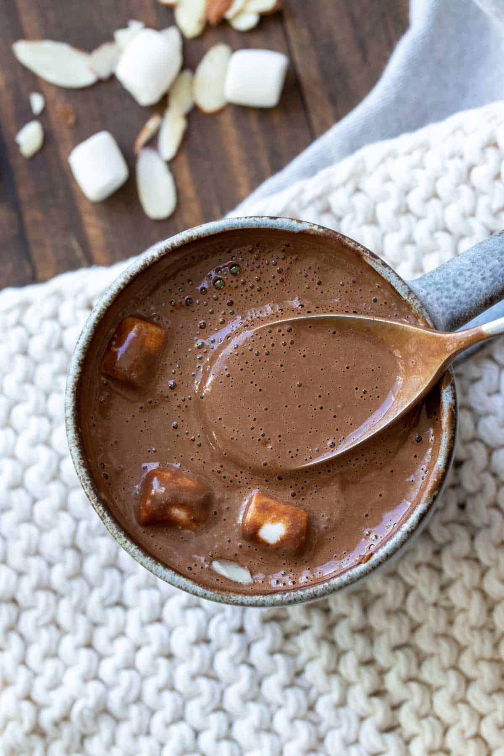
Based on this photo, what's the distance between the sliced almond at column 56, row 63 and the spot at column 316, row 253? Reply in plain English. Answer: They're about 11.5 centimeters apart.
Depth of the speckled glaze rim at column 156, row 564 from the viewer? Reply in plain English. Answer: Roughly 24.7 centimeters.
Give me the depth of the spot at column 198, row 110. Reply in plain English. Answer: Around 33.0 centimeters.
Estimate, in the real 3D scene, the distance from the mini marshmallow at column 149, row 66 to the speckled glaze rim at column 156, row 564. Reply in plain English. Answer: ~14.0 centimeters
Measure the straight-line distance from the spot at column 278, row 128 to the spot at column 198, row 110. Reply in plain English. Answer: 2.1 centimeters or so.
Check which of the spot at column 106, row 75 and the spot at column 316, row 253 is farther from the camera. Reply in plain English. Answer: The spot at column 106, row 75 is farther.
What's the distance to the mini marshmallow at column 149, row 66 from the camera position? Reply in plain English. Answer: Roughly 32.4 centimeters.
Where along the depth axis is the sliced almond at column 56, row 63, counting from the camera? Reply in plain English. Answer: Depth: 33.0 centimeters.
